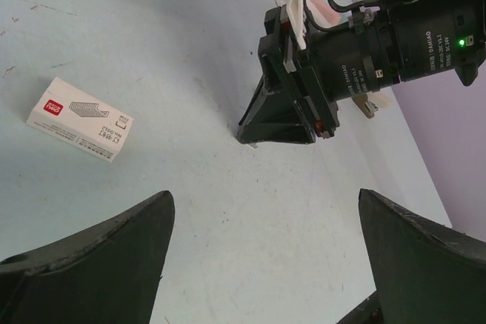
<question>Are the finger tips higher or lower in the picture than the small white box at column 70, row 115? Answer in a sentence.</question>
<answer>In the picture, the finger tips appear lower than the small white box at column 70, row 115.</answer>
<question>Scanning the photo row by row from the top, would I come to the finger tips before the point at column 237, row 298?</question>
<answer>Yes.</answer>
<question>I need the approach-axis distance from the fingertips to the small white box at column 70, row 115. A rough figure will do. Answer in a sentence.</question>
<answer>Counting only the direction the gripper points, the small white box at column 70, row 115 is ahead of the jaw tips by 68 mm.</answer>
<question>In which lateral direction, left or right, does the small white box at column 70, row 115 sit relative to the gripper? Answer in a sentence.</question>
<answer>In the photo, the small white box at column 70, row 115 is found to the left of the gripper.</answer>
